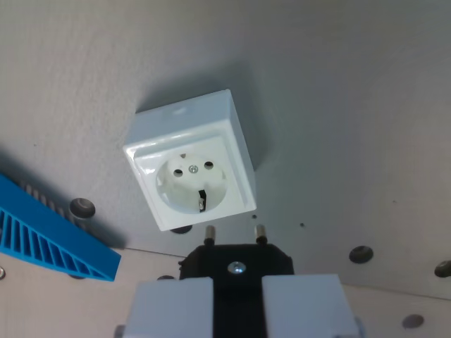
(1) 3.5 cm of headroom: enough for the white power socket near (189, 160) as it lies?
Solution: No
